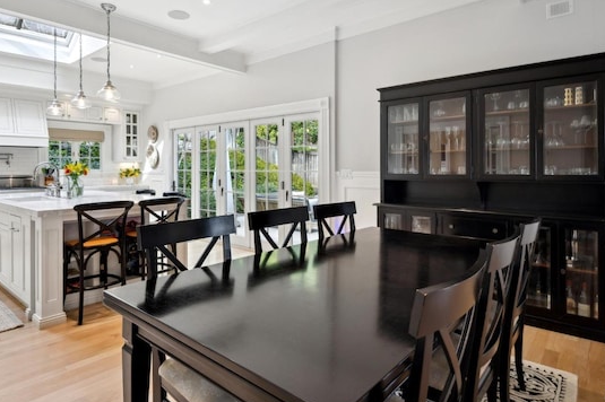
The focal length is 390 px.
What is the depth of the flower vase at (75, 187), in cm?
434.8
